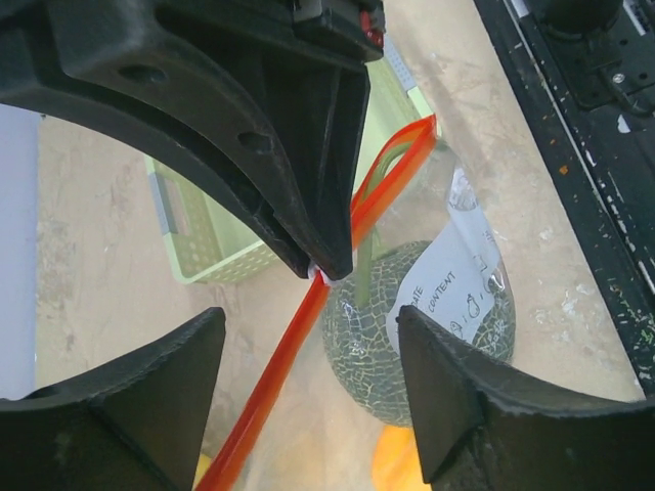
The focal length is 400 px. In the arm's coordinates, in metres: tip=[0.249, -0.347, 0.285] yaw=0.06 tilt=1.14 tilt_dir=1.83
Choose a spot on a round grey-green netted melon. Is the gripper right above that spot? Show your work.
Round grey-green netted melon: at (364, 362)
Where the gripper would land: (314, 316)
Offset right in the image ≈ -0.005 m (measured parallel to the ground, though from here the point appears right of the landing spot)
Offset up in the image ≈ -0.018 m
Image right, in the arm's axes = (cos(yaw), sin(yaw)) = (cos(0.06), sin(0.06)) = (0.998, 0.060)
Image up, in the arm's axes = (-sin(yaw), cos(yaw)) = (-0.060, 0.998)
Move = offset right * image right + offset up * image up = -0.005 * (0.998, 0.060) + (-0.018) * (-0.060, 0.998) = (-0.004, -0.018) m
Target = tip + move = (0.249, -0.347) + (-0.004, -0.018) = (0.245, -0.365) m
Length of the move = sqrt((-0.004)^2 + (-0.018)^2) = 0.018 m
Lined up (within 0.02 m)? 0.018 < 0.02, so yes
